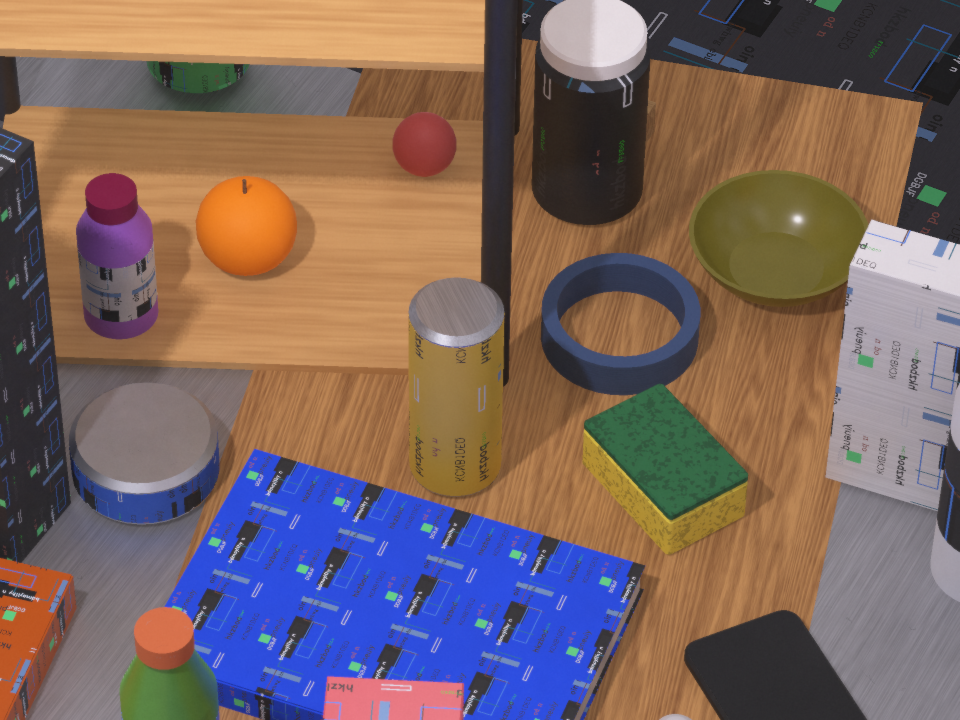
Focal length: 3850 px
[request] Does the jar at (590, 111) sit beyond the 3.8 ft mark from the camera?
[1] No
[2] Yes
[reply] 2
[request] the depth at the book at (395, 599)?
[1] 3 ft
[2] 5 ft
[3] 7 ft
[4] 11 ft
[reply] 3
[request] At what distance from the camera does pixel (105, 175) appear?
[1] 7 ft
[2] 5 ft
[reply] 1
[request] What's the straight distance from the jar at (590, 111) over to pixel (747, 580)?
[reply] 1 ft
[request] Please report the distance between the lens and the bowl at (777, 236).
[1] 4 ft
[2] 2 ft
[3] 8 ft
[reply] 3
